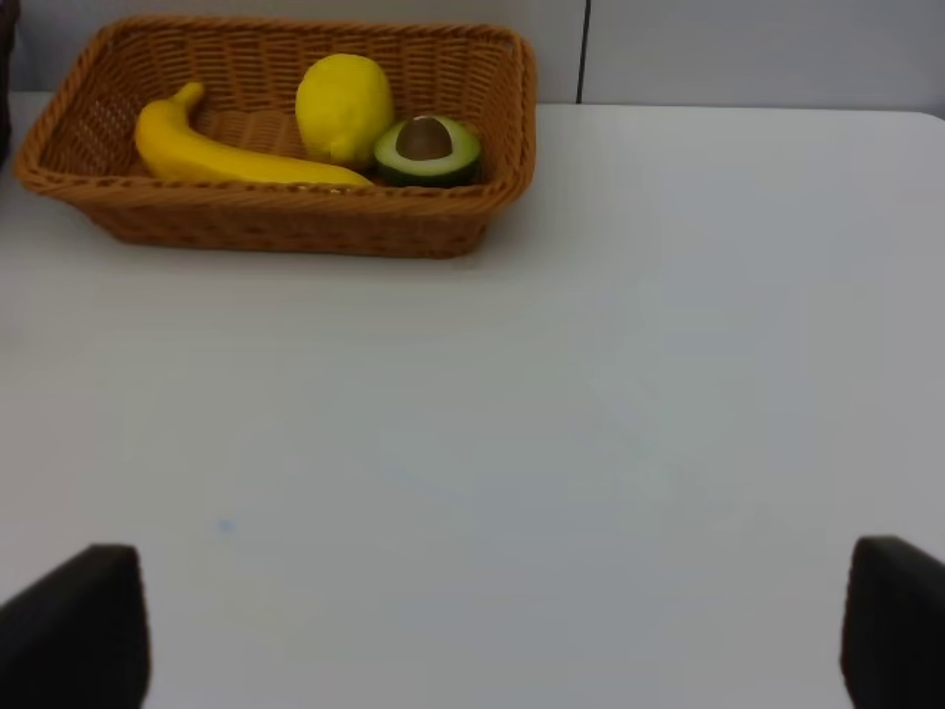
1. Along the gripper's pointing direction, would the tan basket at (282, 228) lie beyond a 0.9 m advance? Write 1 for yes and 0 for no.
0
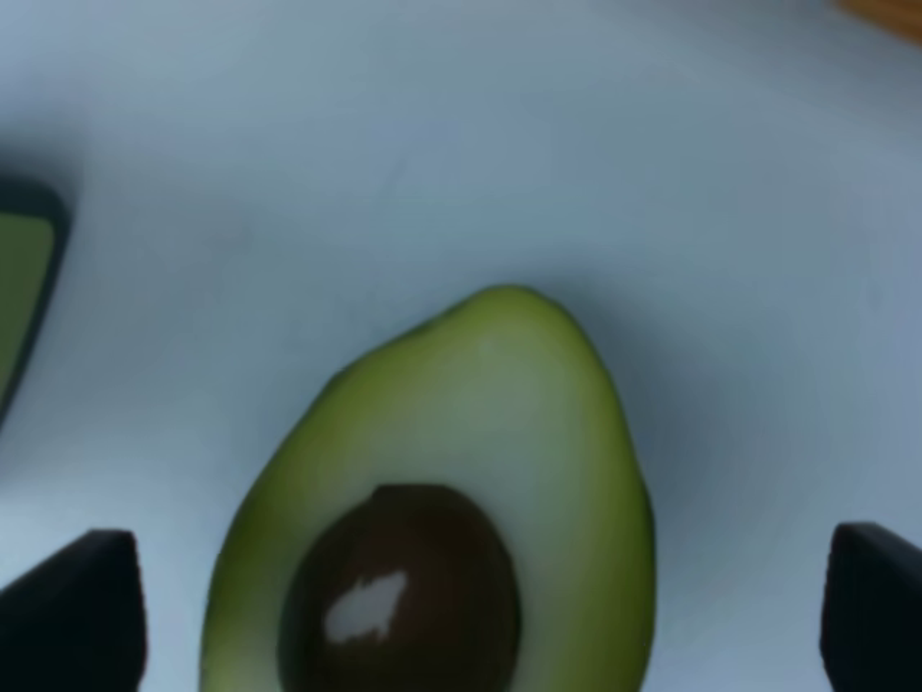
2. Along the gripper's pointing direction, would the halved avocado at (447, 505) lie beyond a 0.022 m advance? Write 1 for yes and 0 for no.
0
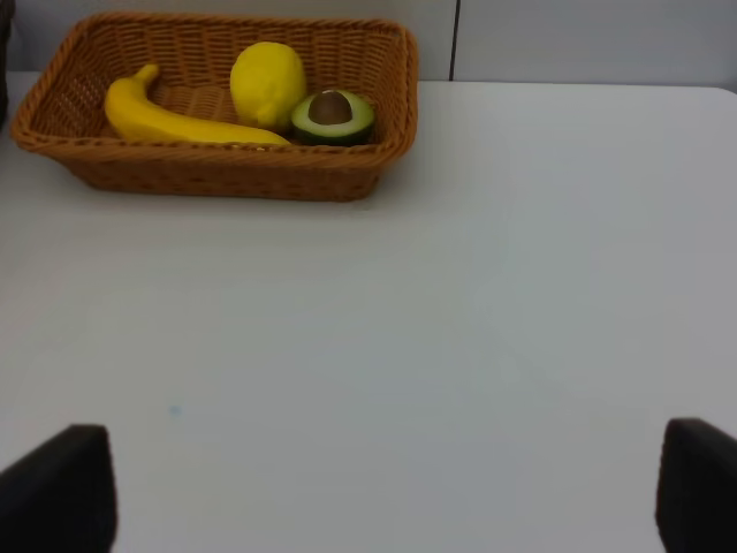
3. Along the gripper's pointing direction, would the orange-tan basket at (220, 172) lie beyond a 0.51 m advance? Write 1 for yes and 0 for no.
0
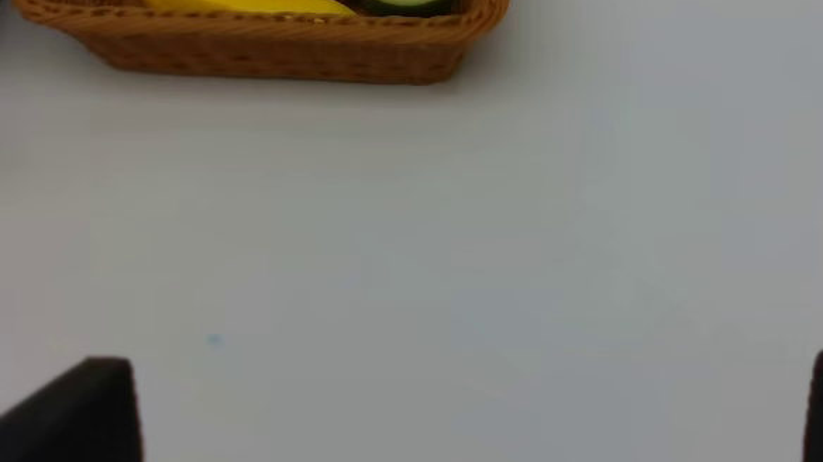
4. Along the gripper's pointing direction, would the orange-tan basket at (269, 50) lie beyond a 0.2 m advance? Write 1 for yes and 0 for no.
1
